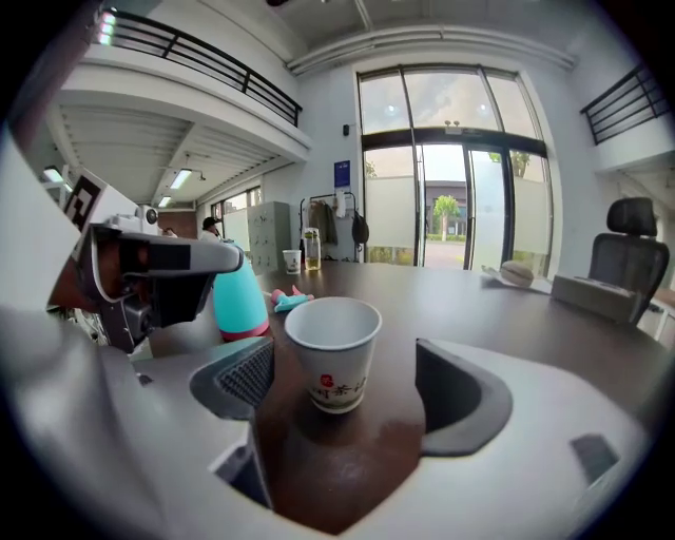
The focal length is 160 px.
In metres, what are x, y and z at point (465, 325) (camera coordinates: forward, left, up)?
(0.220, -0.215, -0.107)

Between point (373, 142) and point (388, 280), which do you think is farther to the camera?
point (373, 142)

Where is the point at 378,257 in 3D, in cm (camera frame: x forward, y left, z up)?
(289.8, -70.4, 9.6)

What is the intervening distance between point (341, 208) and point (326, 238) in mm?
581

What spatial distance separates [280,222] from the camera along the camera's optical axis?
300.6cm

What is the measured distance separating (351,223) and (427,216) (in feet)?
4.23

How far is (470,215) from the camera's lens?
2.04 metres

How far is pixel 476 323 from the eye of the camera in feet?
0.72

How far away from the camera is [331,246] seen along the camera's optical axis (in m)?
2.83

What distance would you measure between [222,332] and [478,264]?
3095mm

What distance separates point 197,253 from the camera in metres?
0.09

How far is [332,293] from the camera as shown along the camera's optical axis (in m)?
0.39

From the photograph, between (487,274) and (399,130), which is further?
(399,130)

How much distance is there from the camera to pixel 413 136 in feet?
6.94

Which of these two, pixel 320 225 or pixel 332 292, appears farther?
pixel 320 225

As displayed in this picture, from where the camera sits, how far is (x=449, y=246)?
7.623ft

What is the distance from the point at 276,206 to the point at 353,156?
1701 millimetres

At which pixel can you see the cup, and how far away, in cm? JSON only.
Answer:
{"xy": [333, 354], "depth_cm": 9.3}
